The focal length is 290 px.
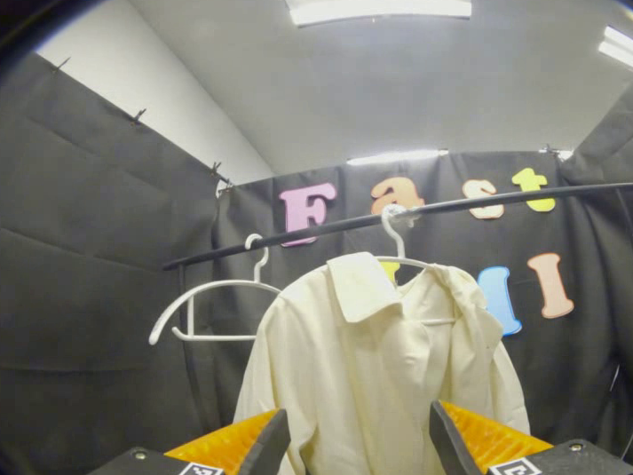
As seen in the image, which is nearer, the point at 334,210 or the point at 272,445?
the point at 272,445

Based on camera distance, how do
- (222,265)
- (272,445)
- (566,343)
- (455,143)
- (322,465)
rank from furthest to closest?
(455,143), (222,265), (566,343), (322,465), (272,445)

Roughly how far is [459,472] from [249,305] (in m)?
1.050

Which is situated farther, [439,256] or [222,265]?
[222,265]

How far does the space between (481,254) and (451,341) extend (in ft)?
2.277

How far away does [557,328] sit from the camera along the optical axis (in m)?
0.647

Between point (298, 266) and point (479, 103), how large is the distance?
93.88 inches

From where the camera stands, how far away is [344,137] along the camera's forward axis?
2.718m

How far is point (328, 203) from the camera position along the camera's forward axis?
128.7cm

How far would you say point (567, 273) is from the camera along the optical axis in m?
0.717

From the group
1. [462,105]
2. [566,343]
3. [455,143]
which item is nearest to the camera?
[566,343]

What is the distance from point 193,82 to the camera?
1.829 metres

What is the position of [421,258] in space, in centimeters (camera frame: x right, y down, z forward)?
(38.3, 8.4, 98.6)

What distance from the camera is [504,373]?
0.346 metres

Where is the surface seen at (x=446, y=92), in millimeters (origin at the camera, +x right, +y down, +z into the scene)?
(1091, -1534, 2066)

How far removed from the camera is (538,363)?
61.9 cm

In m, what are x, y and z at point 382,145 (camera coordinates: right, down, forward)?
(0.659, -1.124, 2.804)

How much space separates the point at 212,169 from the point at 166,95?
2.708 feet

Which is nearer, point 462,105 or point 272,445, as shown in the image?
point 272,445

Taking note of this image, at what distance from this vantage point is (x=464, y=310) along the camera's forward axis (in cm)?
34.6

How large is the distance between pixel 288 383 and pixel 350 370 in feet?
0.234

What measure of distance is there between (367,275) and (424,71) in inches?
97.45

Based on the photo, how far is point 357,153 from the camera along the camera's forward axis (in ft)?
9.461
